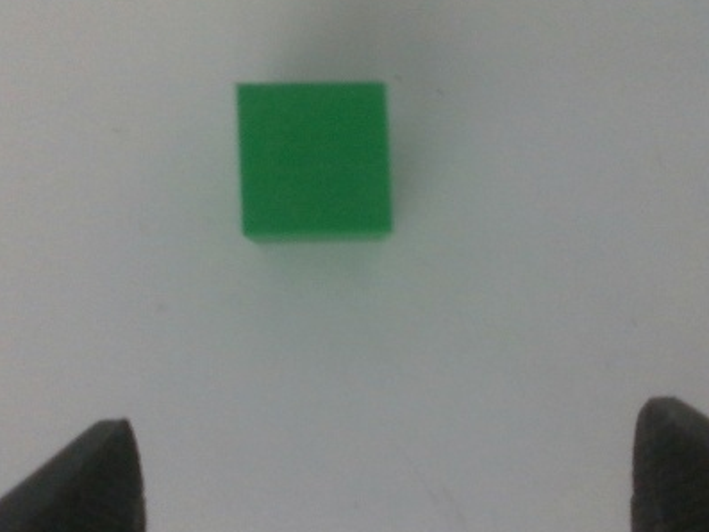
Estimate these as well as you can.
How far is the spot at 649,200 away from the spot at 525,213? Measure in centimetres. 4.9 cm
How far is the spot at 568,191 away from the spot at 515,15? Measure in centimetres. 7.3 cm
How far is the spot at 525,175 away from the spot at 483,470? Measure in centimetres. 11.5 cm
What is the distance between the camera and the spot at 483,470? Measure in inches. About 12.2 in from the camera.
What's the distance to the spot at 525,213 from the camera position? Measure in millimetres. That's 314 mm.
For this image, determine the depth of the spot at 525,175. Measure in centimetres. Close to 31.5 cm.
